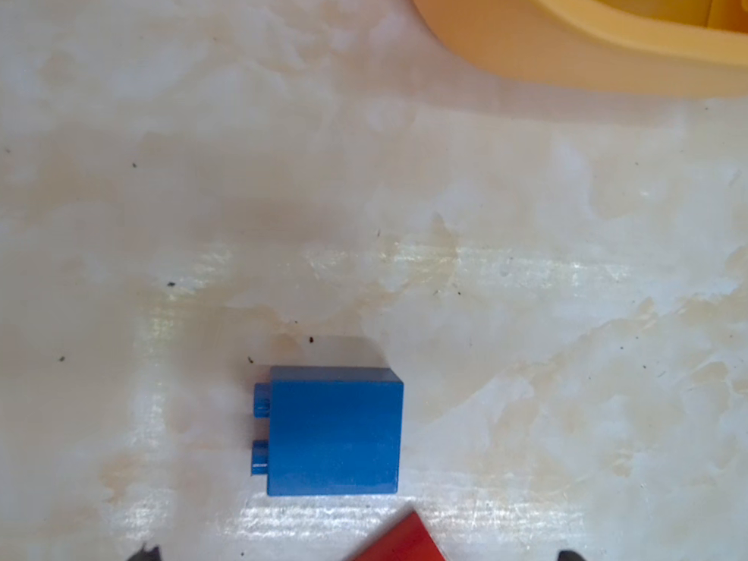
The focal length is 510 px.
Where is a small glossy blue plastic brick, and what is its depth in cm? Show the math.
Position in the image: (332, 430)
Endpoints: (268, 431), (401, 431)
Span in pixels = 401 − 268 = 133 px
True span ≈ 3.8 cm
Distance from the camera = focal length × true span ÷ span in pixels = 510 × 3.8 ÷ 133 = 14.6 cm
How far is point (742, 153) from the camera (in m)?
0.178
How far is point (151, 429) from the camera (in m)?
0.152
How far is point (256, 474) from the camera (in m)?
0.159
